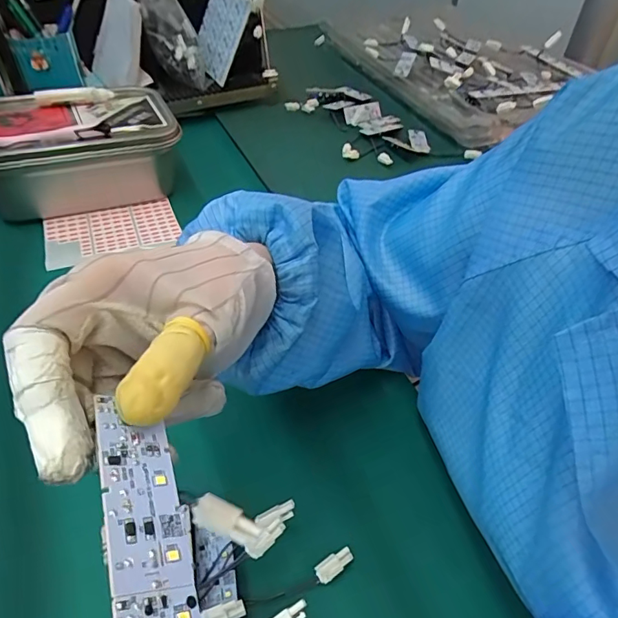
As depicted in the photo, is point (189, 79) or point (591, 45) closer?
point (189, 79)

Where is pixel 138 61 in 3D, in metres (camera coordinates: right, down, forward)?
(-0.254, -0.365, 0.715)

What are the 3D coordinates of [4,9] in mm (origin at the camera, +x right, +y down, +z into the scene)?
(-430, -419, 675)

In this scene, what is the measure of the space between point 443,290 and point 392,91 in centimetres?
64.3

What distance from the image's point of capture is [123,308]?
17.7 cm

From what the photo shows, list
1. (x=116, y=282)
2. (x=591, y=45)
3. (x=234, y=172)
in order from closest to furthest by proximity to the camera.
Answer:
(x=116, y=282)
(x=234, y=172)
(x=591, y=45)

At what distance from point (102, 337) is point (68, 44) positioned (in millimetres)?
691

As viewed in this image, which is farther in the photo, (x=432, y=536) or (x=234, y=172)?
(x=234, y=172)

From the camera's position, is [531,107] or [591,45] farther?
[591,45]

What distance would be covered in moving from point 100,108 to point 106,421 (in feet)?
1.838

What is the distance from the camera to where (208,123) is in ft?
2.468

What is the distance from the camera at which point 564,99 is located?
0.831 ft

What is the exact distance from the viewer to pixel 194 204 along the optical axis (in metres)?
0.639

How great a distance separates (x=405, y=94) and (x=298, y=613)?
0.803 metres

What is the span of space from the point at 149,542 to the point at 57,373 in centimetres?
6.0

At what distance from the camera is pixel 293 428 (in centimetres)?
37.3

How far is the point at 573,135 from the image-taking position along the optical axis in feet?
0.797

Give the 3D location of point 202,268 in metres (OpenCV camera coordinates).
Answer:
(-0.045, -0.016, 0.196)

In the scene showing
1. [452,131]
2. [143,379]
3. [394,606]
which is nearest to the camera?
[143,379]

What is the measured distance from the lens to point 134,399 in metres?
0.150

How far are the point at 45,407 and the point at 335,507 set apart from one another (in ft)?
0.849

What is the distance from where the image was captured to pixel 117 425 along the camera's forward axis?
151 mm

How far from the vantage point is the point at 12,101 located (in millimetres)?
579
